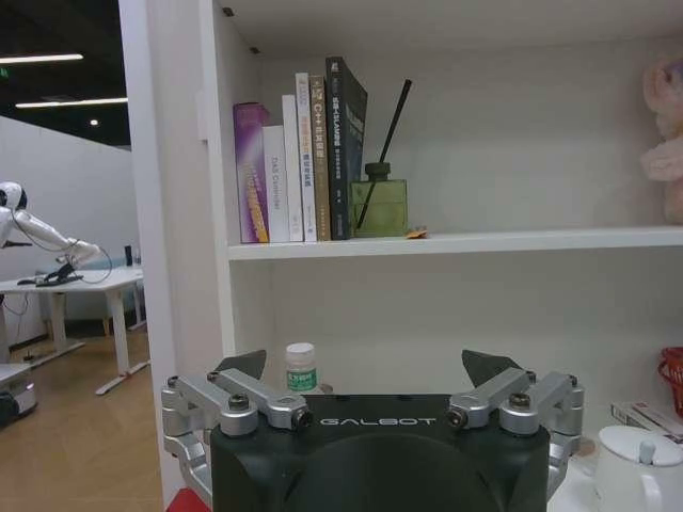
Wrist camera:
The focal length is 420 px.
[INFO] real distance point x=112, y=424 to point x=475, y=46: 263.6 cm.
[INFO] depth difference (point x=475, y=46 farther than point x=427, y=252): 17.2 cm.
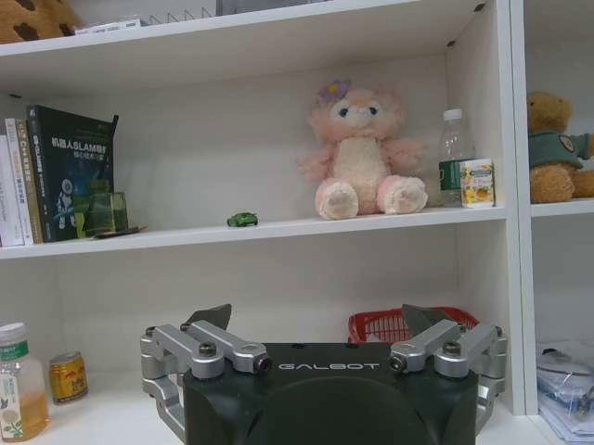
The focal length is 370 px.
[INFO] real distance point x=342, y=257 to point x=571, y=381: 46.0 cm.
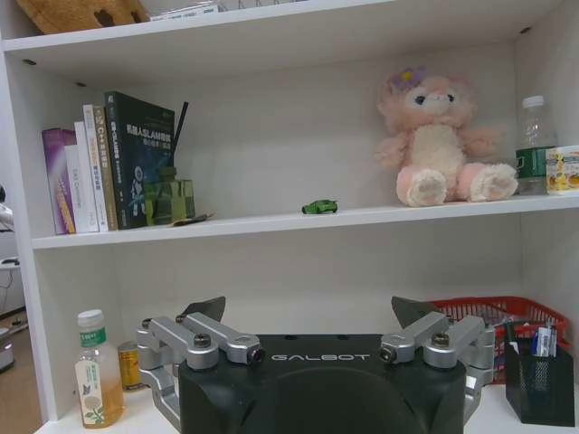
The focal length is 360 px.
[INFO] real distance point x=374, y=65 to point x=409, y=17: 18.0 cm.
